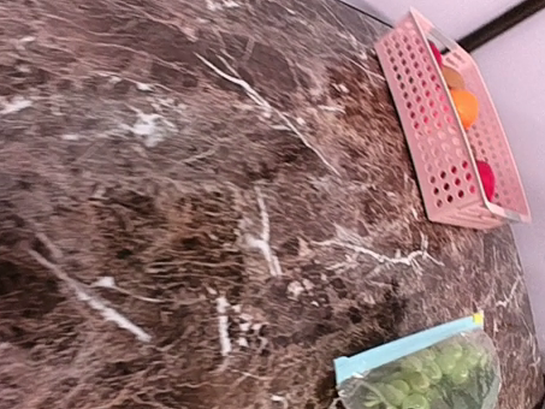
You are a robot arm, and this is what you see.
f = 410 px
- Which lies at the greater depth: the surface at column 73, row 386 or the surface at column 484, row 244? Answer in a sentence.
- Between the surface at column 73, row 386 and the surface at column 484, row 244, the more distant from the lens is the surface at column 484, row 244.
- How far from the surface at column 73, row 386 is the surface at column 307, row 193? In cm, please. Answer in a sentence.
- A straight line from the surface at column 307, row 193 to the surface at column 73, row 386 would be 23.9 cm long.
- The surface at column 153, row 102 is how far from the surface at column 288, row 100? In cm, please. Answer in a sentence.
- The real-world distance between the surface at column 288, row 100 and the surface at column 153, row 102 is approximately 14.3 cm.
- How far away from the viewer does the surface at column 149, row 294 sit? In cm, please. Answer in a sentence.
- From the lens, the surface at column 149, row 294 is about 23.3 cm away.
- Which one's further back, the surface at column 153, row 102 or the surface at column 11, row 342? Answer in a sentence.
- Between the surface at column 153, row 102 and the surface at column 11, row 342, the more distant from the lens is the surface at column 153, row 102.
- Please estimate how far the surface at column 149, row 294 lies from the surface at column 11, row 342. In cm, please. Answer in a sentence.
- The distance from the surface at column 149, row 294 to the surface at column 11, row 342 is 8.7 cm.
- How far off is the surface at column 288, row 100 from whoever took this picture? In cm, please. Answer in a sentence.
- The camera's distance to the surface at column 288, row 100 comes out to 38.2 cm.
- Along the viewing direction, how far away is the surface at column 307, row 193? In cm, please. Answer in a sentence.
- Seen from the camera, the surface at column 307, row 193 lies at a depth of 35.3 cm.
